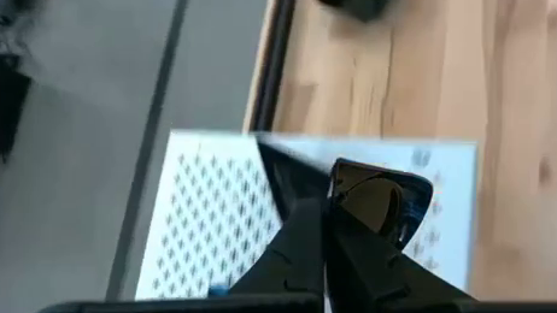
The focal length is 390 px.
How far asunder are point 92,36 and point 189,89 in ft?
2.87

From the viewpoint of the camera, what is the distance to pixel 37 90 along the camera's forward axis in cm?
230.3

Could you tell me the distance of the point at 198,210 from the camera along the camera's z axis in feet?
0.97

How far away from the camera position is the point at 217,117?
1.62 m

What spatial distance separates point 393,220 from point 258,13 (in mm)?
1652

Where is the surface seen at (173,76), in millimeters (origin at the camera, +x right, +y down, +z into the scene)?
(-486, -370, 1814)

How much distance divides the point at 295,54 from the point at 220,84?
123.6cm

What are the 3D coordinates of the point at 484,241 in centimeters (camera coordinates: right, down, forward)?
(18.0, 7.4, 33.5)

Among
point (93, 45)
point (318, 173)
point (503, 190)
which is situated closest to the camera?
point (318, 173)

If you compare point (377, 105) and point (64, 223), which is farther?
point (64, 223)

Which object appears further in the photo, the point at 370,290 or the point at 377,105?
the point at 377,105

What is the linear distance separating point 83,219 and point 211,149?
180.8 cm

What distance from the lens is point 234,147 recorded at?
29.3 centimetres

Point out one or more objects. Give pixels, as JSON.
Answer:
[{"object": "glossy black plate", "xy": [371, 199]}]

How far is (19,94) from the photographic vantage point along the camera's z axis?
2.31m

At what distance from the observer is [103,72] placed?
6.796 ft

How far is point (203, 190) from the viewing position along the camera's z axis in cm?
29.7

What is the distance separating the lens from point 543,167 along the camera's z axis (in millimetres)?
326
